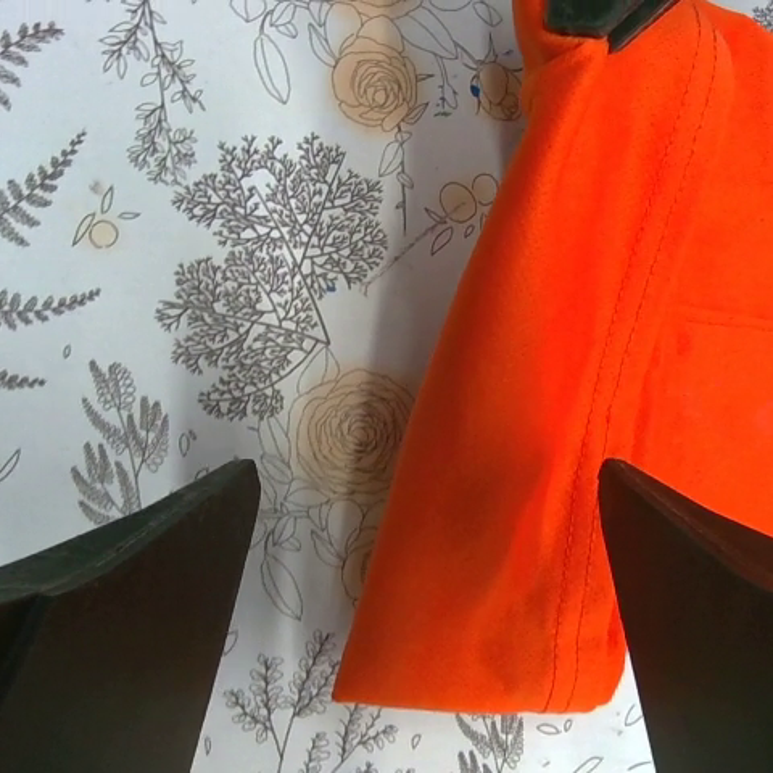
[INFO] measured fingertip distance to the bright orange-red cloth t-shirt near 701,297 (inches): 4.6
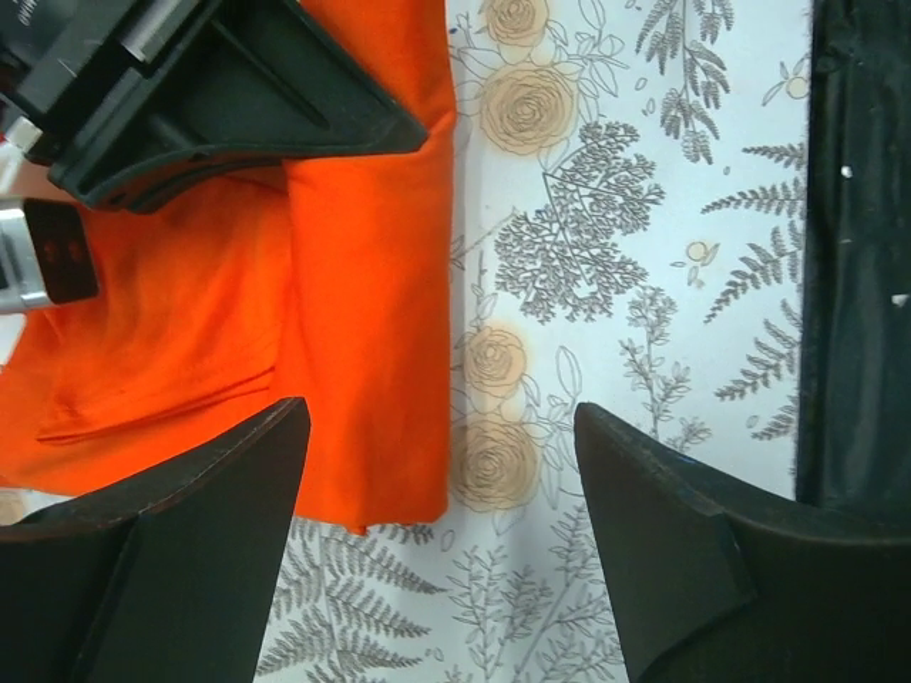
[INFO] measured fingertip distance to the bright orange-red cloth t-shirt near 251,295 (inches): 4.9
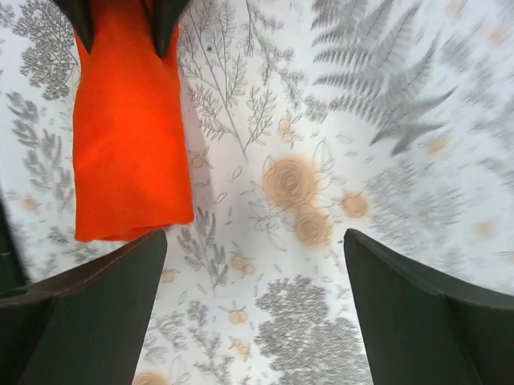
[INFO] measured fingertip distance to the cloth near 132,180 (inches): 3.9
